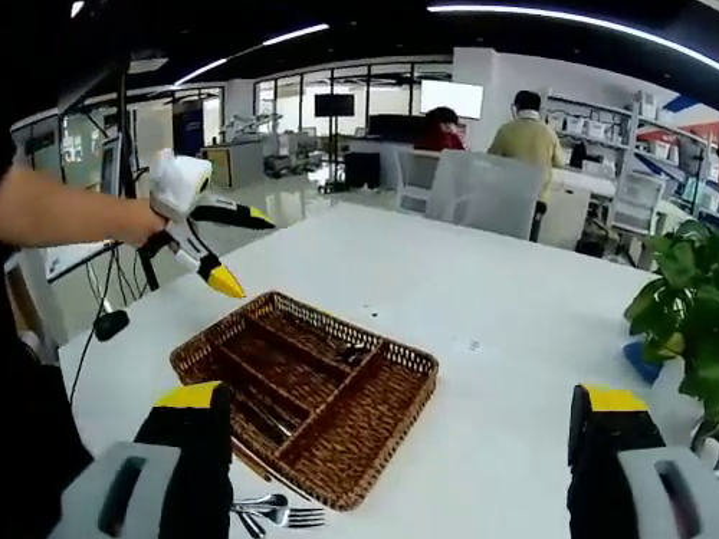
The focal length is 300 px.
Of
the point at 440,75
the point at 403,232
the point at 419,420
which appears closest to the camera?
the point at 419,420

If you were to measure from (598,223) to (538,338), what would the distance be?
2708 millimetres

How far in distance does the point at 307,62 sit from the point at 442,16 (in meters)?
3.237

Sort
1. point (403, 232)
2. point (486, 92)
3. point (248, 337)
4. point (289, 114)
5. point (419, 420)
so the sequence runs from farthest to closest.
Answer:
point (289, 114), point (486, 92), point (403, 232), point (248, 337), point (419, 420)

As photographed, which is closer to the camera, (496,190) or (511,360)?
(511,360)

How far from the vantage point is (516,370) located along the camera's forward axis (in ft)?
1.475

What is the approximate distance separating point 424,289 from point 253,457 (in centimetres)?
50.8

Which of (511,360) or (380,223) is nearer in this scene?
(511,360)

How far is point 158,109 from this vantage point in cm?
494.3

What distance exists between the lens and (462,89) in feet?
8.368

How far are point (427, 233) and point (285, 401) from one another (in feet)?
2.483

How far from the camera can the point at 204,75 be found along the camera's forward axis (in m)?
5.285

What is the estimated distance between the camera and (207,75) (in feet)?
17.479

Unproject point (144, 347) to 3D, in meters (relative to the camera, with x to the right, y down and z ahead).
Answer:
(-0.439, 0.160, 0.486)

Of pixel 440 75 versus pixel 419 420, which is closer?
pixel 419 420

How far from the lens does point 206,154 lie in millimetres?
5029

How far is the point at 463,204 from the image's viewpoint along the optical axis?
1.137 meters

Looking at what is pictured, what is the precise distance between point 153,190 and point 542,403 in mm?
619

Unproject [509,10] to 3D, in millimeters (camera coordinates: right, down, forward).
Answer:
(1650, -3038, 2235)

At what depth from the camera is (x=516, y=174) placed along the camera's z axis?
38.53 inches

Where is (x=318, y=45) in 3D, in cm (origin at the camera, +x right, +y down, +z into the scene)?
(-98.1, -448.4, 488.0)

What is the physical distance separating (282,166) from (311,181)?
796 millimetres

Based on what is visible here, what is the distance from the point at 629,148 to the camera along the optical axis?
2.893 m
